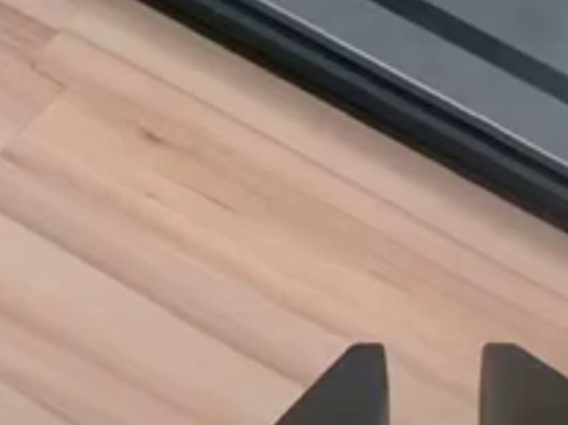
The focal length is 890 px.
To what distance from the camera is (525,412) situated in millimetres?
83

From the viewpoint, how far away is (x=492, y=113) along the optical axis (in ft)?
5.327

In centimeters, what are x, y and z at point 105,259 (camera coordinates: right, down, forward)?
(-7.0, 1.9, 35.9)

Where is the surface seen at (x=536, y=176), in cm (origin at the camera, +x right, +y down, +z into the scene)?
(11.9, -1.7, 40.8)

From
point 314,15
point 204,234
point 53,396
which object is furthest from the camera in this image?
point 314,15

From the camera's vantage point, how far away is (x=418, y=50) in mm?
1668

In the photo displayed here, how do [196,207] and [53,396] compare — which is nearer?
[53,396]

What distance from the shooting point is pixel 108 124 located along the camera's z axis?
0.394 meters

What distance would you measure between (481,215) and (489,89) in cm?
130.4

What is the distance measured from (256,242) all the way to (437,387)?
9.6 cm

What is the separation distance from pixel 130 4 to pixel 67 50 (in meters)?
0.043

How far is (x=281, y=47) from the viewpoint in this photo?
0.420 m

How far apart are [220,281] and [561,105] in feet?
4.713

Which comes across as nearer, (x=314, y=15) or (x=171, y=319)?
(x=171, y=319)

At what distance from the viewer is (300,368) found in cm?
34.8

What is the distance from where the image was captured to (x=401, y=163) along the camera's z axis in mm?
413

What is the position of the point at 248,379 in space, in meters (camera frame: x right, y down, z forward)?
(-0.013, 0.064, 0.341)

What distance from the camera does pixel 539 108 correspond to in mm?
1650

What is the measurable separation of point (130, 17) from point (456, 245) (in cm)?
18.8

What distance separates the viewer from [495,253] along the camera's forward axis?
1.293ft

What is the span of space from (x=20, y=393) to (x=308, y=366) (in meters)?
0.106

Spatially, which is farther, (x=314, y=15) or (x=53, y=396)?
(x=314, y=15)

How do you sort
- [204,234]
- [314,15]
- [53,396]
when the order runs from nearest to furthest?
[53,396] < [204,234] < [314,15]
